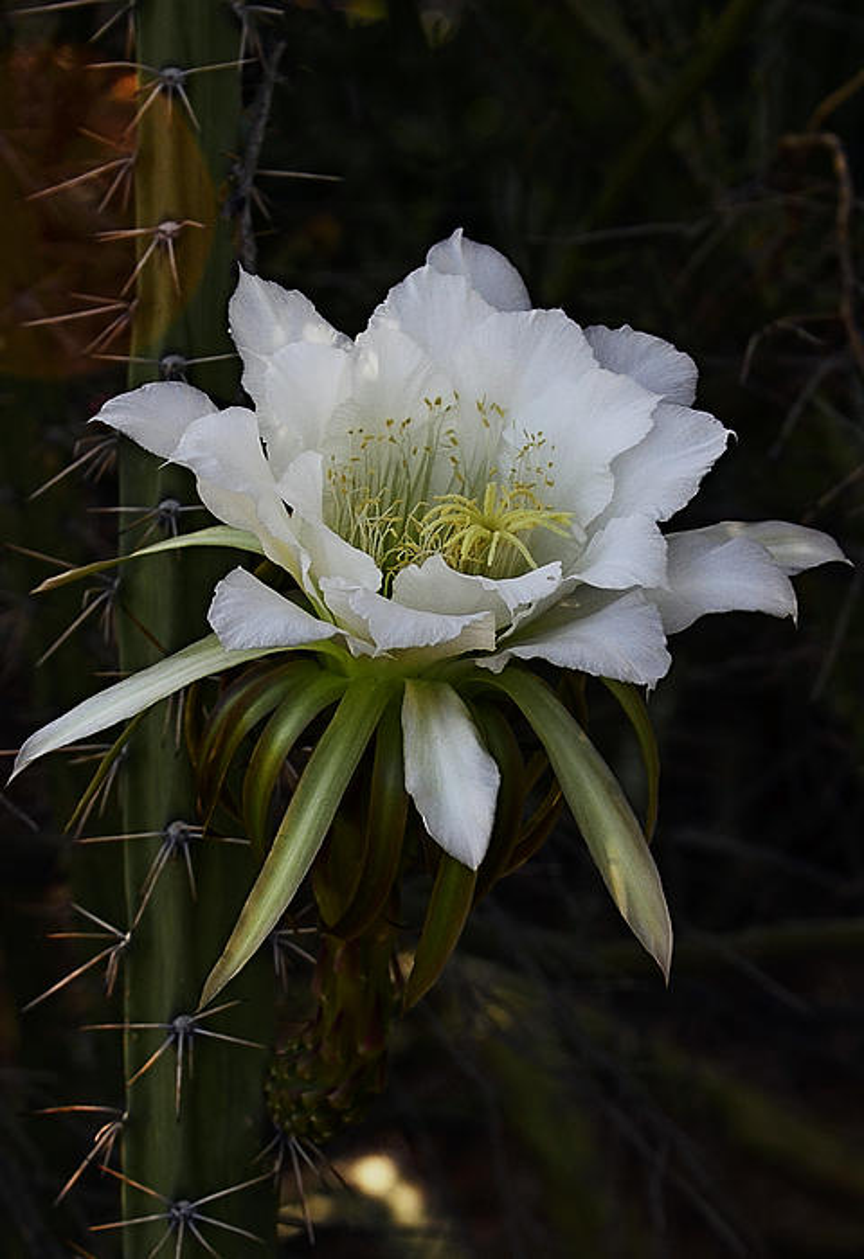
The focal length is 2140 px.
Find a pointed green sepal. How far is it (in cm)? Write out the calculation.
Location: (301, 828)
Opposite edges: (200, 1008), (377, 684)
Size in pixels = sqrt((377 - 200)^2 + (1008 - 684)^2) = 369 px
Physical size: about 7.0 cm
Depth = focal length * physical size / size in pixels = 2140 * 7.0 / 369 = 40.6 cm
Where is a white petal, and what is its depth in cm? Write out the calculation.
Location: (132, 696)
Opposite edges: (15, 763), (265, 650)
Size in pixels = sqrt((265 - 15)^2 + (763 - 650)^2) = 274 px
Physical size: about 5.4 cm
Depth = focal length * physical size / size in pixels = 2140 * 5.4 / 274 = 42.2 cm
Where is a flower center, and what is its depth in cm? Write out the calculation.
Location: (441, 495)
Opposite edges: (328, 482), (569, 513)
Size in pixels = sqrt((569 - 328)^2 + (513 - 482)^2) = 243 px
Physical size: about 5.2 cm
Depth = focal length * physical size / size in pixels = 2140 * 5.2 / 243 = 45.8 cm
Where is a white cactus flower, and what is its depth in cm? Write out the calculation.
Location: (452, 504)
Opposite edges: (99, 418), (841, 554)
Size in pixels = sqrt((841 - 99)^2 + (554 - 418)^2) = 754 px
Physical size: about 15.5 cm
Depth = focal length * physical size / size in pixels = 2140 * 15.5 / 754 = 44.0 cm
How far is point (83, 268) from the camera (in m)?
0.599
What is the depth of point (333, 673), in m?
0.431
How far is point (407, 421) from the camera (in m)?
0.456
